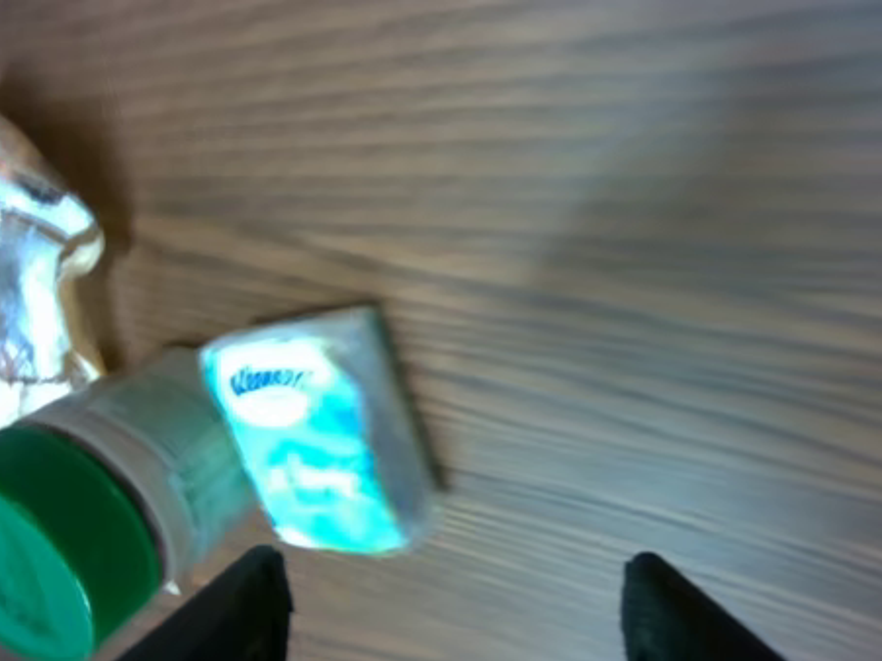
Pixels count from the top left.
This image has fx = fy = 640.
From the viewpoint of this photo, the teal packet at (304, 384) is 0.178 m away.
The depth at the jar at (81, 507) is 0.161 m.
Taken left-right from the claw, the teal packet at (304, 384) is located 0.047 m to the left.
Relative to the jaws, the side-to-side position of the jar at (81, 507) is 0.100 m to the left.
